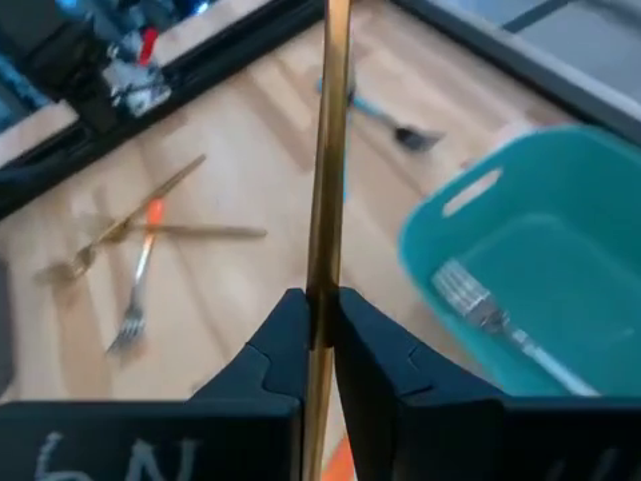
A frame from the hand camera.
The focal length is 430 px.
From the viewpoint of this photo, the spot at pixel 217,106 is 51 centimeters away.
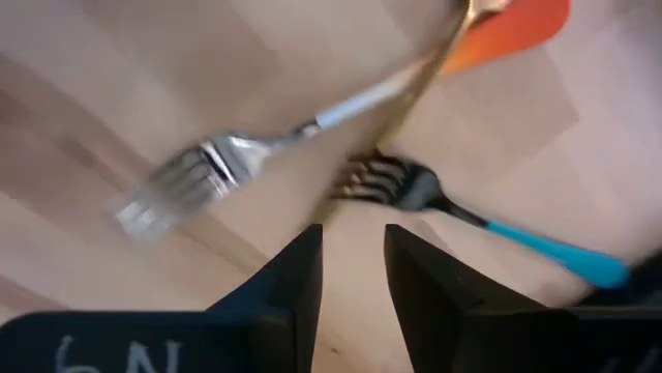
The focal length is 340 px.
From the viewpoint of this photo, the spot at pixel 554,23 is 14 centimeters away.
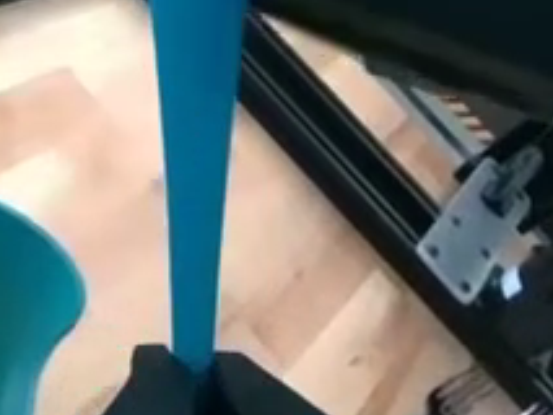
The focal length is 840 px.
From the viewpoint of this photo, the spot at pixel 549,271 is 56 centimeters away.
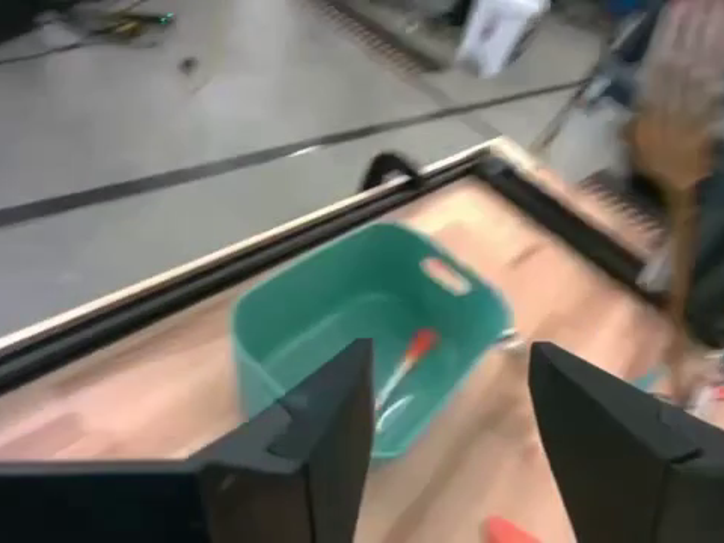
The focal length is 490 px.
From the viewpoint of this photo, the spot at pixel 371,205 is 56 centimeters away.
